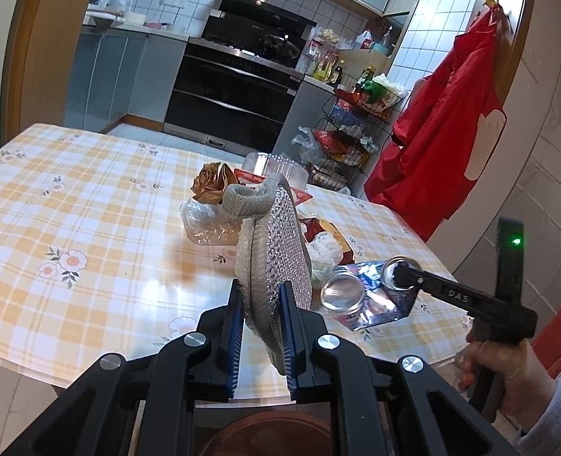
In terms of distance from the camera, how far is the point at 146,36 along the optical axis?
4.788 feet

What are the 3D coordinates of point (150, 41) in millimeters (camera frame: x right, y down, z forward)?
(-914, -1334, 1502)

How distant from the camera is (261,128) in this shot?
6.764 ft

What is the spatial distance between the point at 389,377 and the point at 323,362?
0.069 ft

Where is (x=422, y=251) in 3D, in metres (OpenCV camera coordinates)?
(0.432, 0.076, 0.764)

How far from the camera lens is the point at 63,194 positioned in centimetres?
35.2

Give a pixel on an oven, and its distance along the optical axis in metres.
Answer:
[235, 92], 1.862 metres

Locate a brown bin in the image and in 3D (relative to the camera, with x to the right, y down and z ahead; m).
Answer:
(307, 426), at (0.048, 0.309, 0.350)

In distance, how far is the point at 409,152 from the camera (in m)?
0.838

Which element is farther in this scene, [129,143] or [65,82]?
[65,82]

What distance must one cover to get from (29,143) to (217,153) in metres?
1.658

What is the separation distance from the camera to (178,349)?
72 mm

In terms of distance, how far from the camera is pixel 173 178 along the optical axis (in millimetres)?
531

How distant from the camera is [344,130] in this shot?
151.0 cm

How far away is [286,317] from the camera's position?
9.6 centimetres

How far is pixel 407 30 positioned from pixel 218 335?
6.892ft

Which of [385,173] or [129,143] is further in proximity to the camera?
[385,173]

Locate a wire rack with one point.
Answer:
(352, 133)

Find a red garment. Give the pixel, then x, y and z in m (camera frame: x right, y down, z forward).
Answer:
[443, 133], at (0.542, -0.302, 0.764)

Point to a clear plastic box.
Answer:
(276,169)

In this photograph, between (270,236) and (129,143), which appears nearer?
(270,236)

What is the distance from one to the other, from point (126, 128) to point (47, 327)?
198.7cm
